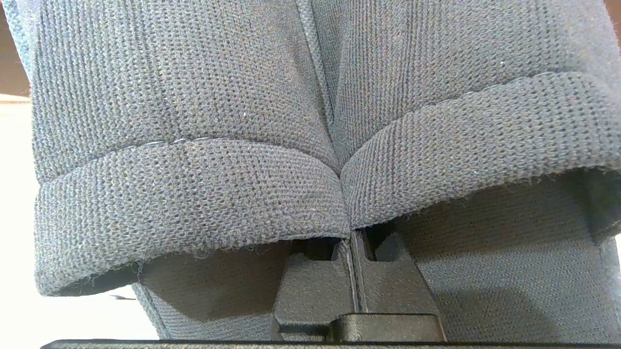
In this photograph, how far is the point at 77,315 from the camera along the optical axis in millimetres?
637

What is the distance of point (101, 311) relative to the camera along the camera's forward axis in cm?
63.9

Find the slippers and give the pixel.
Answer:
(310, 145)
